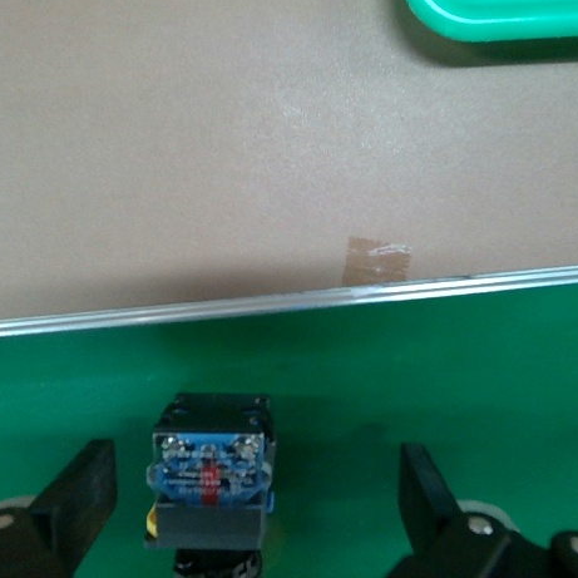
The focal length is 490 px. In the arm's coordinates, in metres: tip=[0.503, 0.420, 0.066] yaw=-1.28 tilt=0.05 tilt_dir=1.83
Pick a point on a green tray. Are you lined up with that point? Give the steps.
Green tray: pixel (468, 8)
Spot straight below the gripper: (262, 455)
Offset right in the picture ≈ 0.081 m
Offset up in the picture ≈ 0.163 m
Picture right, in the arm's axes = (cos(yaw), sin(yaw)) = (cos(-1.28), sin(-1.28)) = (0.287, -0.958)
Picture up, in the arm's axes = (-sin(yaw), cos(yaw)) = (0.958, 0.287)
Move = offset right × picture right + offset up × picture up = 0.081 × (0.287, -0.958) + 0.163 × (0.958, 0.287) = (0.179, -0.031) m
New position = tip + move = (0.503, 0.420) + (0.179, -0.031) = (0.682, 0.389) m
Length of the move = √(0.179² + (-0.031)²) = 0.182 m
Lined up (within 0.02 m)? 0.182 ≥ 0.02, so no
